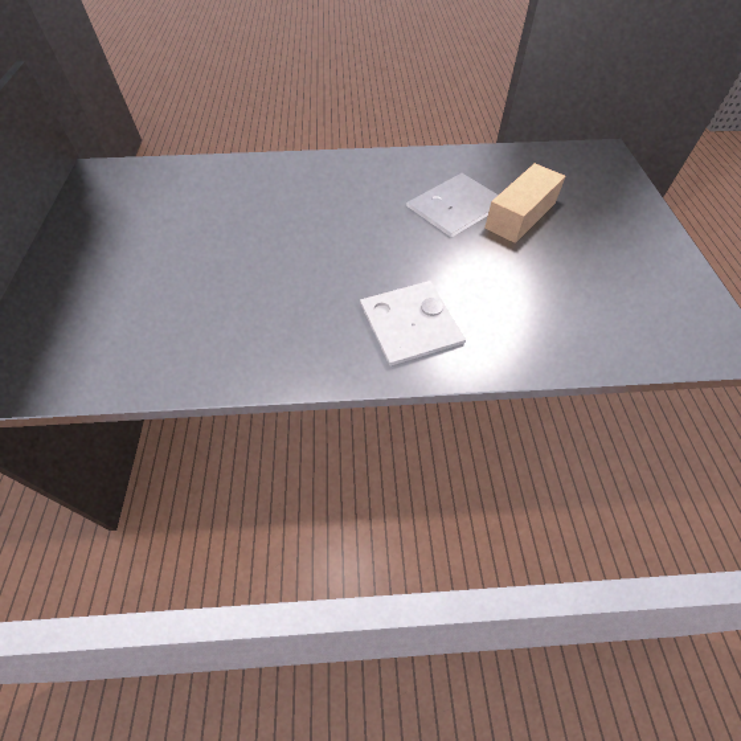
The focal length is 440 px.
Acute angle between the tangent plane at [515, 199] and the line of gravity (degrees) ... 90
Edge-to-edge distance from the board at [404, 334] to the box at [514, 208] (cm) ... 22.4
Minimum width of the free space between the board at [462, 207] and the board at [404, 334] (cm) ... 15.6
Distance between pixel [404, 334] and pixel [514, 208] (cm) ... 38.3
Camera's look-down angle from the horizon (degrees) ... 56
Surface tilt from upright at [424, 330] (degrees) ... 90
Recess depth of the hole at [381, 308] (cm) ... 0.8
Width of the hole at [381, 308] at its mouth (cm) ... 3.2
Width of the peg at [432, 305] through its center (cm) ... 4.2
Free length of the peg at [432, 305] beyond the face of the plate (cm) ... 0.6
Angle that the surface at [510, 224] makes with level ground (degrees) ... 90
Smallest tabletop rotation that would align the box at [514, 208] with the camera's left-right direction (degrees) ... 50
